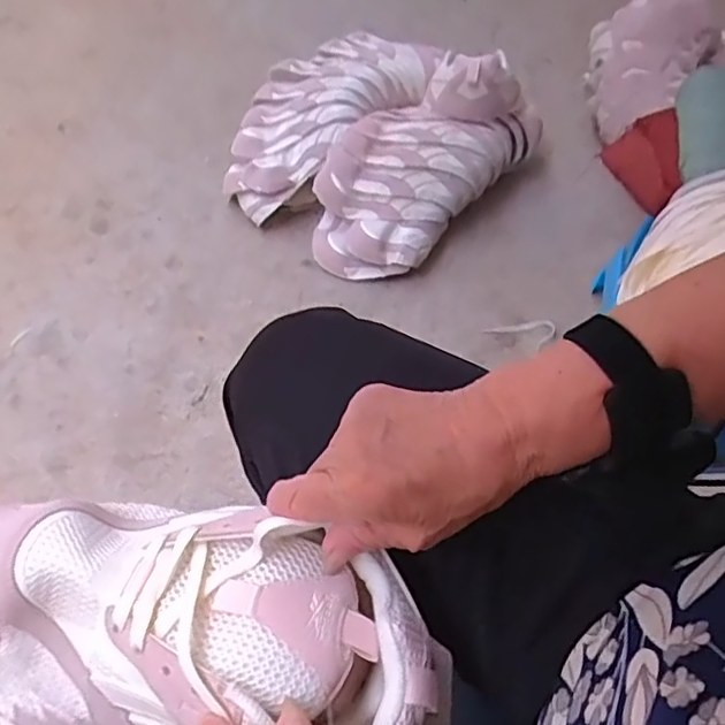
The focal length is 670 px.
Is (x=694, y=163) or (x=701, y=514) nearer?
(x=701, y=514)

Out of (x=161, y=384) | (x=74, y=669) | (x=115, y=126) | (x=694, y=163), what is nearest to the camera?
(x=74, y=669)

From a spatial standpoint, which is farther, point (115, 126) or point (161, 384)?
point (115, 126)

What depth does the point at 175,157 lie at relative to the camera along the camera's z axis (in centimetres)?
112.8

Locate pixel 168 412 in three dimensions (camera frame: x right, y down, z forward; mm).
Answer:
(-259, 67, 893)

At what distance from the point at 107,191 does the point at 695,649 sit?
107.4 centimetres

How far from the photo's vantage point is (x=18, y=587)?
0.308m

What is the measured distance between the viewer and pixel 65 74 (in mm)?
1272

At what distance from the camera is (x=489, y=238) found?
40.64 inches

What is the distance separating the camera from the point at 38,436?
879 millimetres

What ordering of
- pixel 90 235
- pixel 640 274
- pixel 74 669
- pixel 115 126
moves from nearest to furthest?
pixel 74 669
pixel 640 274
pixel 90 235
pixel 115 126

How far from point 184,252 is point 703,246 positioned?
72.6 cm

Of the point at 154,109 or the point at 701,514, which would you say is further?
the point at 154,109

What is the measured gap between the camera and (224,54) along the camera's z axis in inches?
49.87

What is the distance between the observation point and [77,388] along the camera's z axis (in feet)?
3.020

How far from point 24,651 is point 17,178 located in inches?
40.48

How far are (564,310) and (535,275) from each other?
7.1cm

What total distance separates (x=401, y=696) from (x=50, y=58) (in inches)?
54.60

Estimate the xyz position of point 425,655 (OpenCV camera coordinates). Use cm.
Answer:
(2.9, 13.5, 30.8)

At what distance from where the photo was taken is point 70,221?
1.079 meters

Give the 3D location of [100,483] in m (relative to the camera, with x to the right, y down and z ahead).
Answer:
(-0.327, 0.152, 0.835)

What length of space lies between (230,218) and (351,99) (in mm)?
268

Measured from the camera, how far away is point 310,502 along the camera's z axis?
29.9 centimetres
